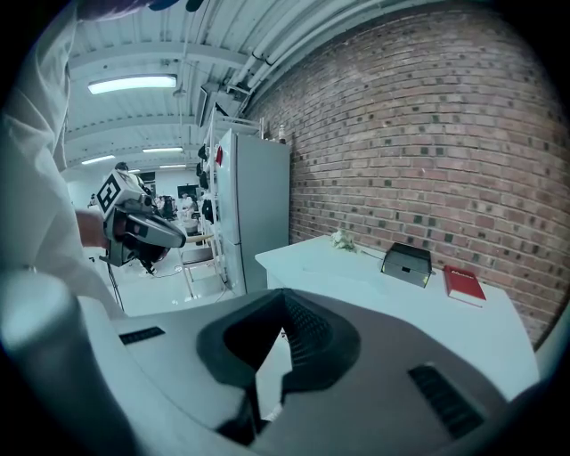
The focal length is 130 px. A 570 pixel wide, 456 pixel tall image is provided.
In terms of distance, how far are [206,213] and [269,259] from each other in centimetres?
104.3

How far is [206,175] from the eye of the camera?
173.9 cm

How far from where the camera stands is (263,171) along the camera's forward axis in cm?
101.7

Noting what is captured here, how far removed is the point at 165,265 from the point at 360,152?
280.5 centimetres

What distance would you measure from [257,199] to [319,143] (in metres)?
0.658

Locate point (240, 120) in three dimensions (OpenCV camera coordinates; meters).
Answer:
(-0.533, -1.234, 1.312)

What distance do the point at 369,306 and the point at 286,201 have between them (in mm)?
1031

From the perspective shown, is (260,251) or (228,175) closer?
(228,175)

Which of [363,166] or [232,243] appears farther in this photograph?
[232,243]

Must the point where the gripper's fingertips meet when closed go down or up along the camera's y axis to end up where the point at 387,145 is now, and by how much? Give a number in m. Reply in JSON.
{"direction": "up", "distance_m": 0.497}

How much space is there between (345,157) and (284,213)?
688 mm

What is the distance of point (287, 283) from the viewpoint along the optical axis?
476mm

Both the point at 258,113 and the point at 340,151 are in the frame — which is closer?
the point at 340,151

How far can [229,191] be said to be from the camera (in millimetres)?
919

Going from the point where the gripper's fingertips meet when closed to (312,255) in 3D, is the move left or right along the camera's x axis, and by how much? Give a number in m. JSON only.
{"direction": "right", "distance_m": 0.151}

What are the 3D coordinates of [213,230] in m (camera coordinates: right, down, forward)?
(-0.798, 0.059, 1.391)

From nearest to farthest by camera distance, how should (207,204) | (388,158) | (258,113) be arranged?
(388,158)
(207,204)
(258,113)

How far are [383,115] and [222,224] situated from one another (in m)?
1.504

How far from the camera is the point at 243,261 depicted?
3.465 feet

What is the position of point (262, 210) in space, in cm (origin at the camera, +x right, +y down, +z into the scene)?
(-18.6, -11.7, 108.1)

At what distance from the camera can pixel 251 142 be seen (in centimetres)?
90.7

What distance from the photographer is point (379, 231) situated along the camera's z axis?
0.701 m

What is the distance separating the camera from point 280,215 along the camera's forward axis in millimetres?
1212

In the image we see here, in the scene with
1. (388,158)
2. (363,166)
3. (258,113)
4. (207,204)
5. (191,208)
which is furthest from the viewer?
(191,208)

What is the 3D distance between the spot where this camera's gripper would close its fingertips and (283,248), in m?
0.681

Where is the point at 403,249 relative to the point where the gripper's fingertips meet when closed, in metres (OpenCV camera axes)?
(0.599, 0.071, 0.429)

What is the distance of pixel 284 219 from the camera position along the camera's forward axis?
1249 mm
